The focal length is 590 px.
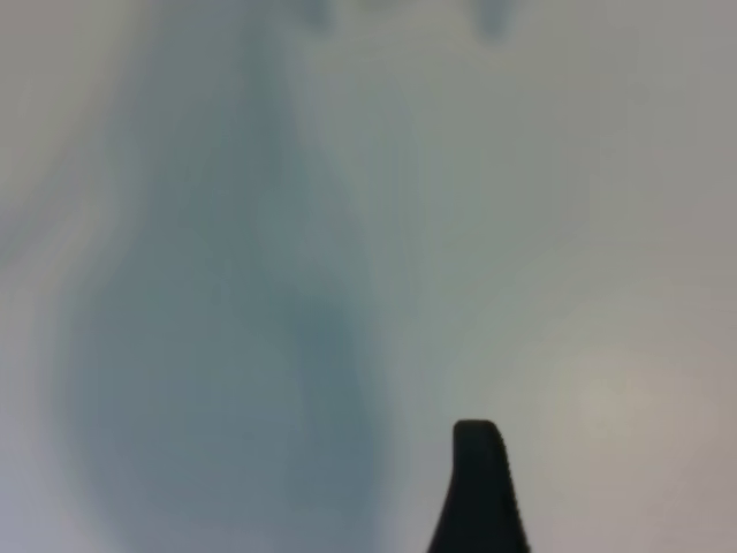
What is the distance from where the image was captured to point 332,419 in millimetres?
384

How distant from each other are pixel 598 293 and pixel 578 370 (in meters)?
0.050

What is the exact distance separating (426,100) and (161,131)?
0.148m

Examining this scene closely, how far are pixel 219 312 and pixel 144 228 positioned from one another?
0.067 metres

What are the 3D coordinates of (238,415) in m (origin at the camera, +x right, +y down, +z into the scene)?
(-0.089, 0.100, 0.387)

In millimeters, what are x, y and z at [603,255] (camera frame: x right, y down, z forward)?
(125, -3, 328)

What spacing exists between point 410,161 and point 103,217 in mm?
185

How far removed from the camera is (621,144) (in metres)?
0.308

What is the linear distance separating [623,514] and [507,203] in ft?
0.721

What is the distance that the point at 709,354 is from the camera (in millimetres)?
340

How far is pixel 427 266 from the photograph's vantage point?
1.123 feet

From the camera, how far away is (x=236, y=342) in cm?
37.3

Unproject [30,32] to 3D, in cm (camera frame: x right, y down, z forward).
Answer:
(-18.6, -12.3, 32.3)

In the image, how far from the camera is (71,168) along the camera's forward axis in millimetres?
346

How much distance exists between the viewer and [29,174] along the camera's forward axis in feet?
1.150

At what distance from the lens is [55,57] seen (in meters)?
0.326

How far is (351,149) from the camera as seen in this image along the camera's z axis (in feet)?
1.064

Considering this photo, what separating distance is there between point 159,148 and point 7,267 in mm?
132
